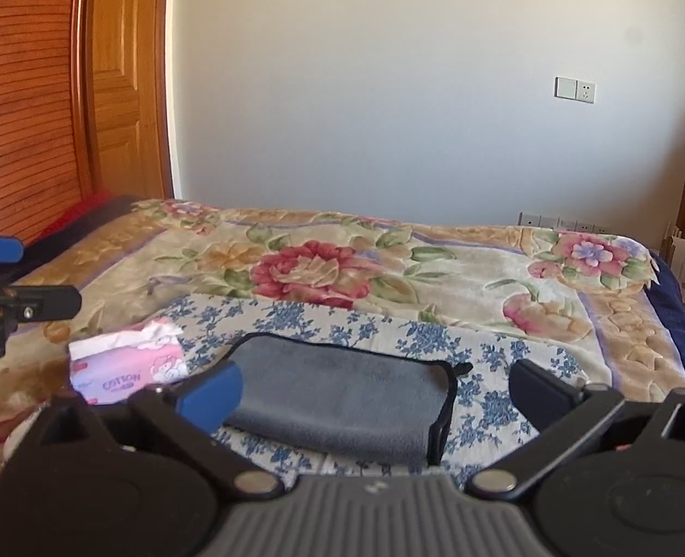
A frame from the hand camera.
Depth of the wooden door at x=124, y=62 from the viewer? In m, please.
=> Approximately 1.48 meters
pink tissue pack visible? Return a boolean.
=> True
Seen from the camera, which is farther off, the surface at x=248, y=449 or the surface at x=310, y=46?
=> The surface at x=310, y=46
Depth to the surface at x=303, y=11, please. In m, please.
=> Approximately 1.48 meters
